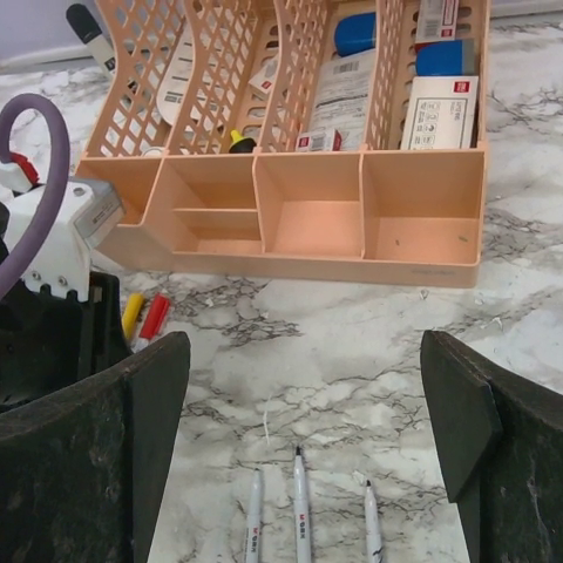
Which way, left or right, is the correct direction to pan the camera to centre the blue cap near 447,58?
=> Right.
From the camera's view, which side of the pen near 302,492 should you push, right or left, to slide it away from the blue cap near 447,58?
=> Right.
